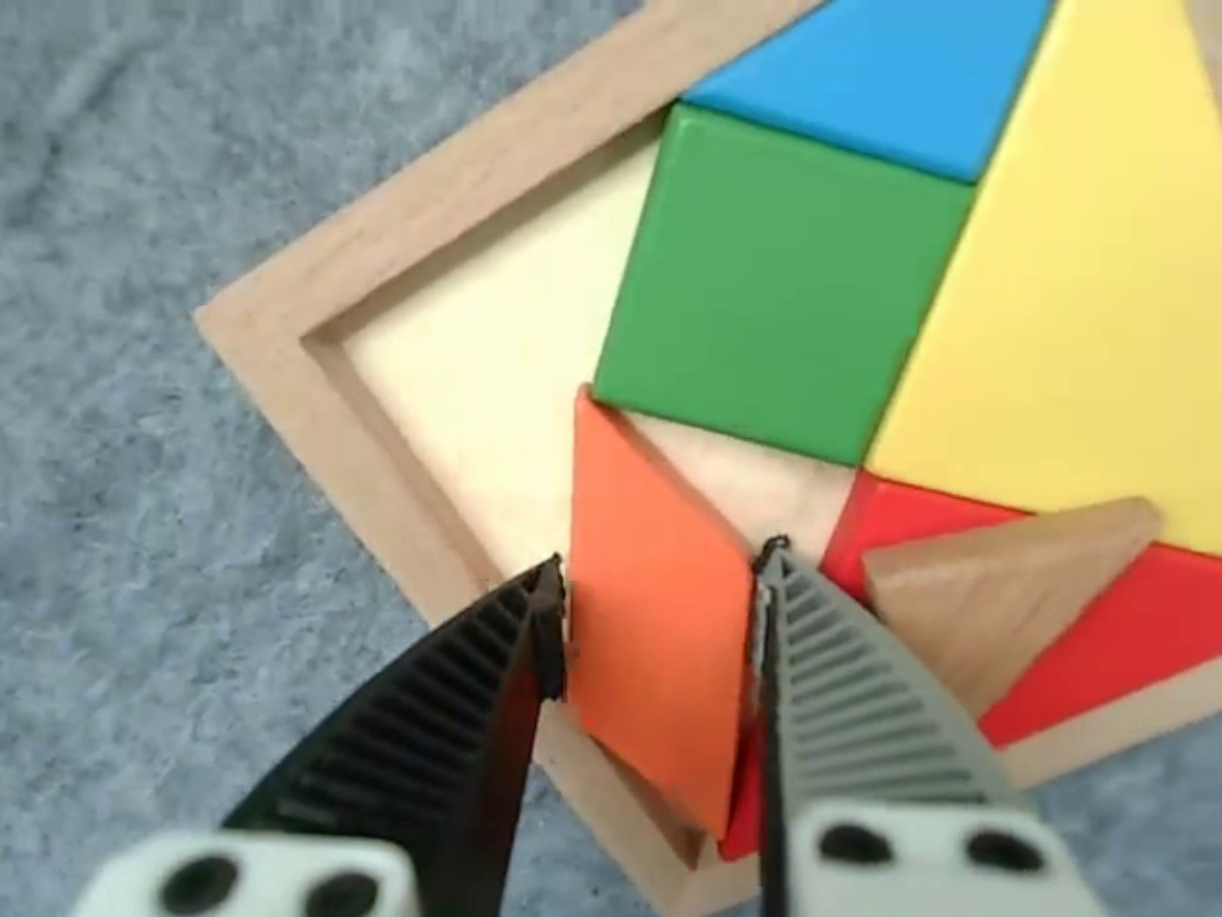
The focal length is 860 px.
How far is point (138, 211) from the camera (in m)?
0.11
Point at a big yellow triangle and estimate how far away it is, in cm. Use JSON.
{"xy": [1087, 304], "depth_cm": 10.0}
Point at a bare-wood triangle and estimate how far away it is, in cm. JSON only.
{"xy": [1003, 585], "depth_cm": 10.7}
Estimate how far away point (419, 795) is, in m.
0.09
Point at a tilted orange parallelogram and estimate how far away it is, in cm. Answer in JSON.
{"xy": [661, 553], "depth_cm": 11.8}
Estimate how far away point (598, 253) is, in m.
0.11
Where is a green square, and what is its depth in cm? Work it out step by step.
Position in the image: (793, 285)
Opposite edges: (740, 439), (825, 141)
Size in the image = sqrt((825 - 740)^2 + (439 - 141)^2) = 310 px
True size ≈ 3.5 cm
Distance = focal length * true size / size in the image = 860 * 3.5 / 310 = 9.7 cm
